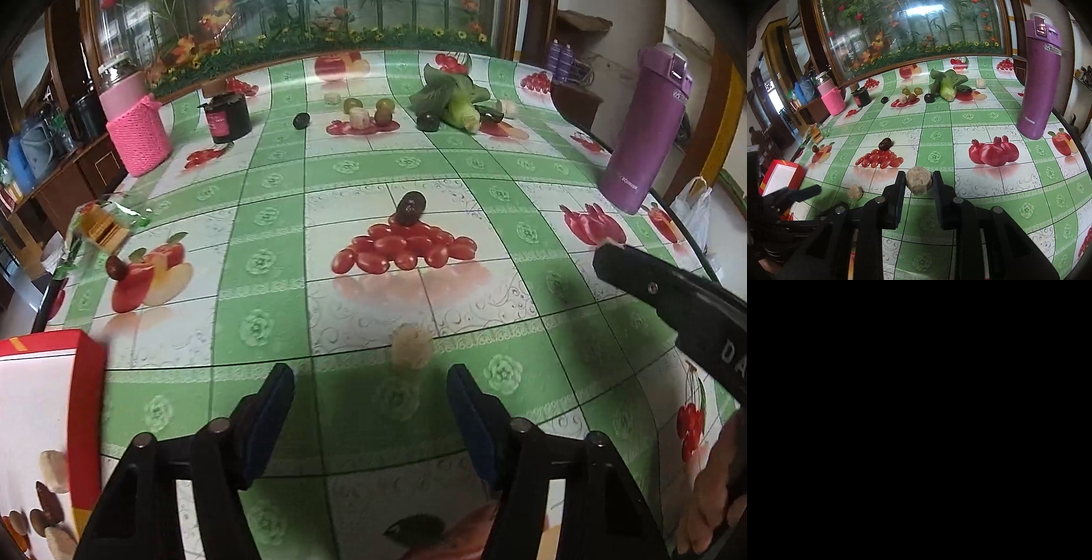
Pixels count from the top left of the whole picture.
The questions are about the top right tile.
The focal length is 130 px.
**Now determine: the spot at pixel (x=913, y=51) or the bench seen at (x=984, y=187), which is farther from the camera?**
The more distant is the spot at pixel (x=913, y=51).

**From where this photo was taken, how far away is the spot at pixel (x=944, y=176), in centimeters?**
I'd estimate 18 centimeters.

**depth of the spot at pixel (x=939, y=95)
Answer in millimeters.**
Roughly 361 millimeters from the viewpoint.

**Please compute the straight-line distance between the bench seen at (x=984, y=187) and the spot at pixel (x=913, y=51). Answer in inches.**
50 inches

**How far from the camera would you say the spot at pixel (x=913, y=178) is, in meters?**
I'd say 0.11 meters.

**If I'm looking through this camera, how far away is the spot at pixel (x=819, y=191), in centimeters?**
Its depth is about 17 centimeters.

